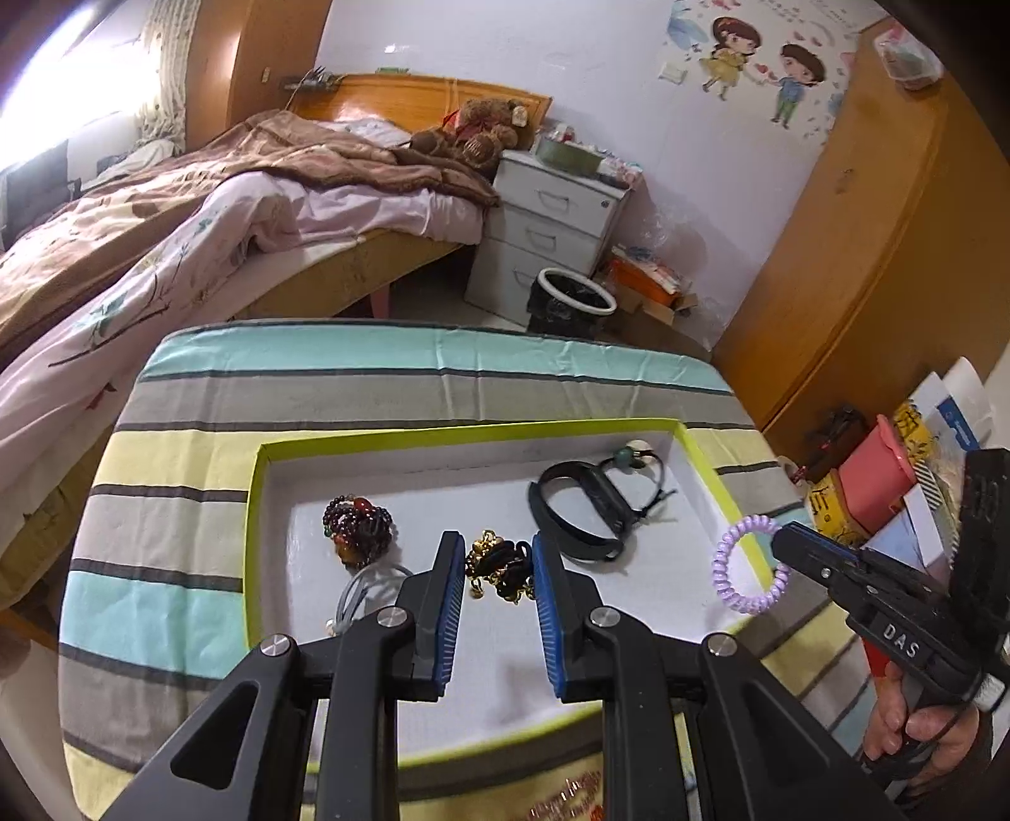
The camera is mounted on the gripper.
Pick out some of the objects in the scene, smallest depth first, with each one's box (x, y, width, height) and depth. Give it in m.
dark red beaded bracelet: [322, 496, 71, 74], 0.167 m
black fitness band: [528, 450, 142, 111], 0.222 m
brown teddy bear: [411, 99, 117, 80], 0.909 m
black trash can: [527, 268, 90, 72], 0.979 m
white drawer cabinet: [465, 151, 164, 174], 1.046 m

